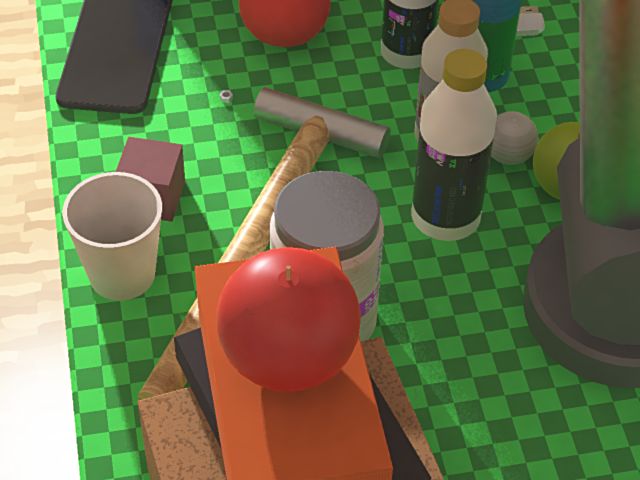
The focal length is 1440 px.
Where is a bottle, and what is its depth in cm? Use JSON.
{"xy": [454, 150], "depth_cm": 103.7}
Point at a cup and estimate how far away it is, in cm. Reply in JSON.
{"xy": [115, 221], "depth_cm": 108.3}
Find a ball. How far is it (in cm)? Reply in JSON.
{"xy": [514, 138], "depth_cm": 113.5}
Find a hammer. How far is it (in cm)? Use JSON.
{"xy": [293, 164], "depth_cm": 113.0}
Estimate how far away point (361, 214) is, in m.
0.97
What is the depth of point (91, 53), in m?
1.23
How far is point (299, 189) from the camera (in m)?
0.98
